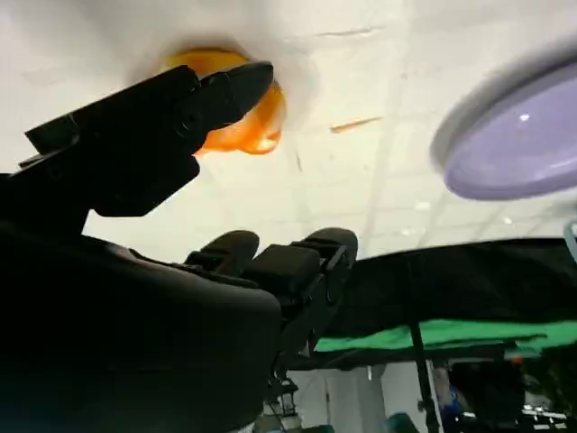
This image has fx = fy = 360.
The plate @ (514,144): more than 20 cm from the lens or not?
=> Yes.
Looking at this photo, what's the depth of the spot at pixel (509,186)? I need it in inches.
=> Depth: 14.9 in.
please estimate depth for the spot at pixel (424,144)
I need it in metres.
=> 0.329 m, roughly.
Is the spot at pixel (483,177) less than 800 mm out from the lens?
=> Yes.
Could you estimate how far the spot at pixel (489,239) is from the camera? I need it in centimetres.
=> It's 57.9 cm away.
